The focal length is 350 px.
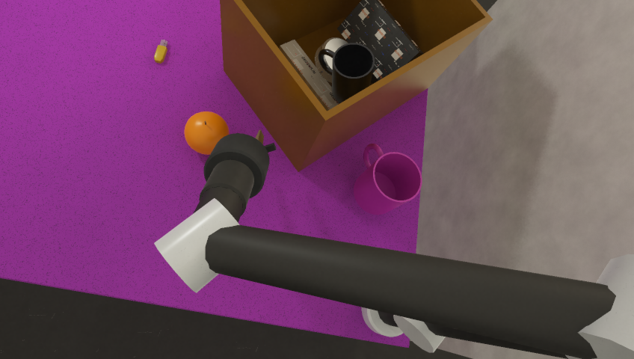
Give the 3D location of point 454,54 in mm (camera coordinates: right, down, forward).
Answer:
(261, -236, 659)

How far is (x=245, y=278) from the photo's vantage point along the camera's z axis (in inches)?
12.86

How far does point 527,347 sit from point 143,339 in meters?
1.393

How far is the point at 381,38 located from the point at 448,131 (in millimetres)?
598

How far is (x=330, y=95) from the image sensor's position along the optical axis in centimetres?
68.5

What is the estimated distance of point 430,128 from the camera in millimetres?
1306

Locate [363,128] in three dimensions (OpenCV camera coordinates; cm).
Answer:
(9.7, -10.6, 72.0)

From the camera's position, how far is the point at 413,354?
1.512 meters

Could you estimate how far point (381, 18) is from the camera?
25.92 inches

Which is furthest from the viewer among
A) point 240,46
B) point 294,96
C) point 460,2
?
point 460,2

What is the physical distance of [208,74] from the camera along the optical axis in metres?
0.696

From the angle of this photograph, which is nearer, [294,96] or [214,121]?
[294,96]

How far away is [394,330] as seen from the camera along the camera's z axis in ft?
1.936

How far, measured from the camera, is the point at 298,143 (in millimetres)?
594

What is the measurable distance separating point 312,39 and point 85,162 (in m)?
0.513

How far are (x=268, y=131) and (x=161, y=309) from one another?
1.035 meters

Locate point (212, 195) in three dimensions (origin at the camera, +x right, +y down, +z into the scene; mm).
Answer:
(-118, 18, 394)

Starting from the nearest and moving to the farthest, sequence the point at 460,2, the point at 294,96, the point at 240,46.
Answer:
the point at 294,96 < the point at 240,46 < the point at 460,2

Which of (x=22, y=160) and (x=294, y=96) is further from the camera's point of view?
(x=22, y=160)

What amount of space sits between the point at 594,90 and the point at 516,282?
0.614 m

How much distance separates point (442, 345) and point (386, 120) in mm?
621

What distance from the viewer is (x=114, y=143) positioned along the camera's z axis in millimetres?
615
